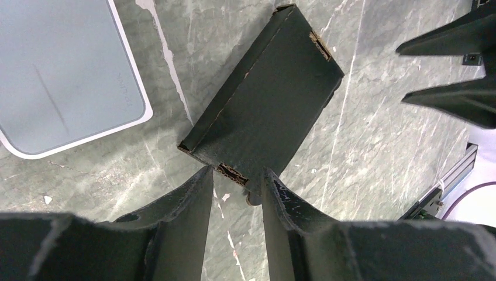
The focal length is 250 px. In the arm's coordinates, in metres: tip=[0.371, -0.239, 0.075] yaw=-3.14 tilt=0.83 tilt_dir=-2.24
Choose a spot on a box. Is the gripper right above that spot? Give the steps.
Box: pixel (245, 137)
Going straight down, the gripper lands at: (212, 156)
Gap right in the picture ≈ 0.025 m
Gap up in the picture ≈ 0.011 m
Picture right, in the arm's axes = (cos(yaw), sin(yaw)) = (cos(-3.14), sin(-3.14)) = (-1.000, -0.002)
Picture up, in the arm's axes = (-sin(yaw), cos(yaw)) = (0.002, -1.000)
Move = gap right × picture right + gap up × picture up = 0.025 × (-1.000, -0.002) + 0.011 × (0.002, -1.000) = (-0.025, -0.011) m
New position = tip + move = (0.371, -0.239) + (-0.025, -0.011) = (0.346, -0.250) m
Distance to move = √((-0.025)² + (-0.011)²) = 0.027 m
Lined up (within 0.02 m)? 0.027 ≥ 0.02, so no
